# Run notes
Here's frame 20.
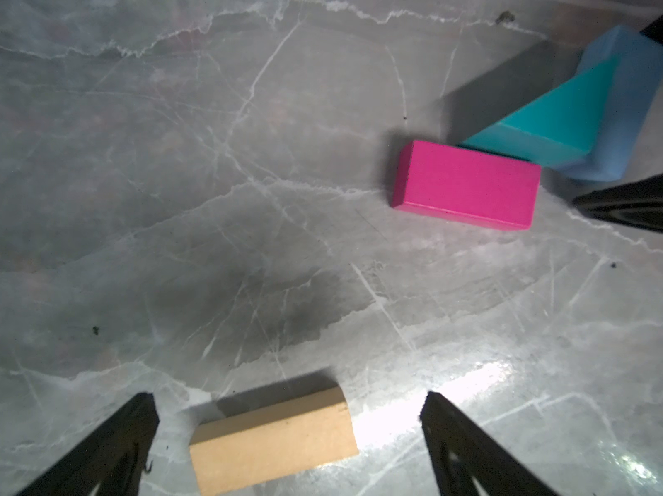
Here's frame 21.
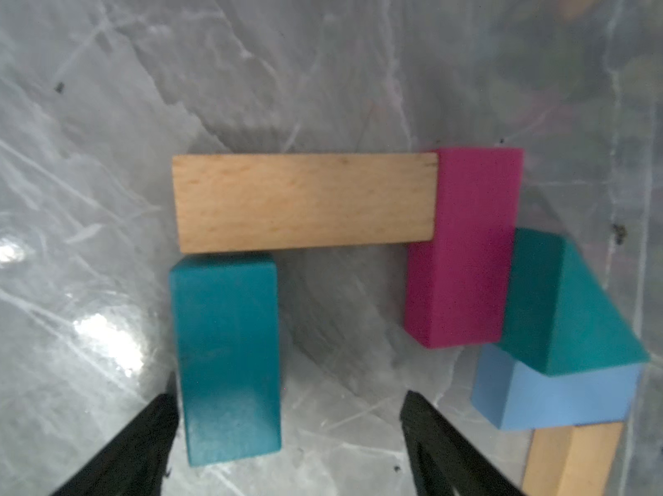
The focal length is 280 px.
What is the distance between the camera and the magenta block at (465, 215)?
About 0.086 meters from the camera.
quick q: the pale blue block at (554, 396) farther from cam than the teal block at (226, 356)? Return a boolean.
True
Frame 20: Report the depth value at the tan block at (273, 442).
Looks like 0.126 meters.
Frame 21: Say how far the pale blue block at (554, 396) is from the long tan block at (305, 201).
approx 0.108 meters
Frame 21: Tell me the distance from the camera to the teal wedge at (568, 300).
Looks like 0.085 meters.
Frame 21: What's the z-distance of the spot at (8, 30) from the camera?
Estimated at 0.059 meters.
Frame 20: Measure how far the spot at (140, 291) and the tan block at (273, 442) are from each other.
Straight line: 0.094 meters.
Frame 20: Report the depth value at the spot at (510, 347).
Depth: 0.155 meters.
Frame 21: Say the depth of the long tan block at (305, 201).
Estimated at 0.074 meters.
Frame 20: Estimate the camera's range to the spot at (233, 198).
I'd say 0.136 meters.
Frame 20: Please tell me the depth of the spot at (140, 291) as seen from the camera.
I'd say 0.129 meters.
